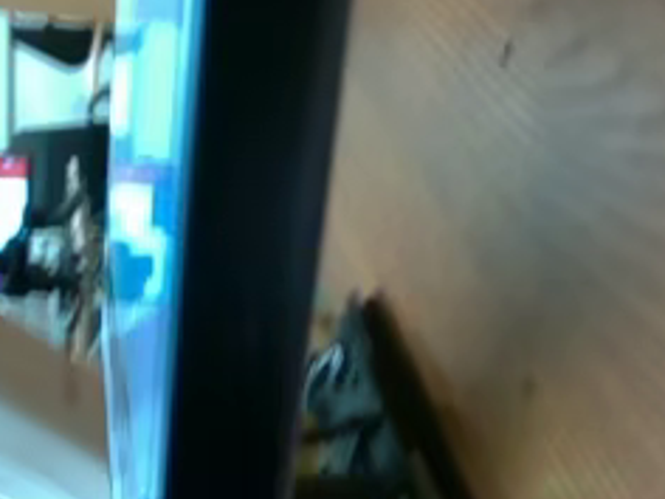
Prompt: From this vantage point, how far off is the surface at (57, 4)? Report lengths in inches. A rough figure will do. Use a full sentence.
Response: The surface at (57, 4) is at a depth of 33 in.

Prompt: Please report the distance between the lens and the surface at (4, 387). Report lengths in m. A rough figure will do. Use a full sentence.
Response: Looking through the camera, the surface at (4, 387) is about 0.30 m away.

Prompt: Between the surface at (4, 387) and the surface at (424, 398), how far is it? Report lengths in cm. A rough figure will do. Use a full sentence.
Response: The surface at (424, 398) and the surface at (4, 387) sit about 26 cm from each other.

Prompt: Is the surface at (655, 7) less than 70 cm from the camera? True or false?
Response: true

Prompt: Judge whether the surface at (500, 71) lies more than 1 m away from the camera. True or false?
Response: false

